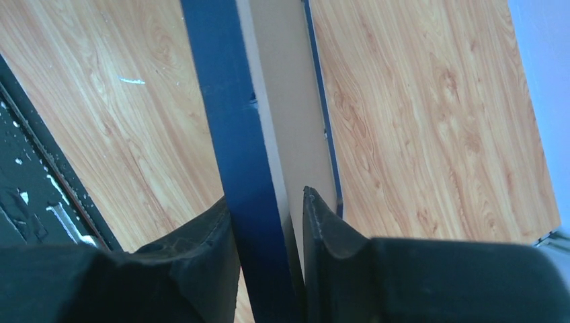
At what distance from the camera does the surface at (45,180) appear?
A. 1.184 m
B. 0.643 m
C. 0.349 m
C.
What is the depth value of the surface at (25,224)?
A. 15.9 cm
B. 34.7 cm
B.
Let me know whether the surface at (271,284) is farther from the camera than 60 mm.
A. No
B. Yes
B.
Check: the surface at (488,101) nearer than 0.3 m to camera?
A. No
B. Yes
A.
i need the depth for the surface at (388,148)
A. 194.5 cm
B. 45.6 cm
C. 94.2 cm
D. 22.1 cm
B.
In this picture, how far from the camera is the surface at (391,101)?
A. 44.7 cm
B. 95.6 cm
A.
